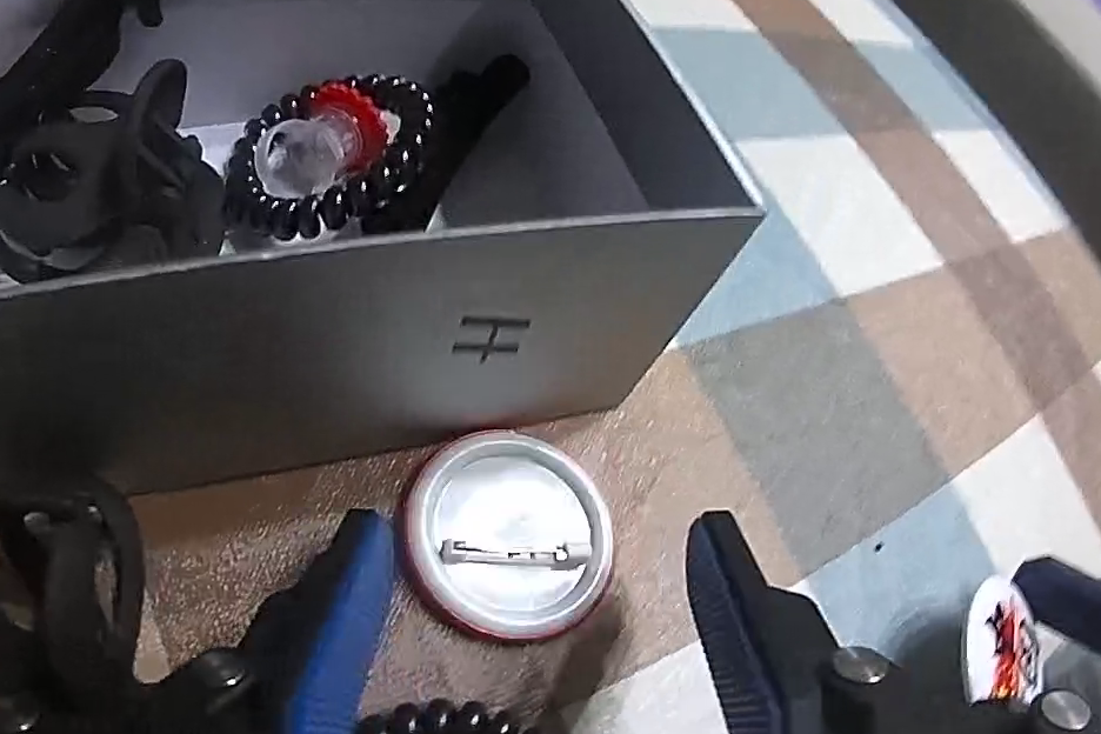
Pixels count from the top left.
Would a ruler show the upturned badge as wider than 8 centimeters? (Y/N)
N
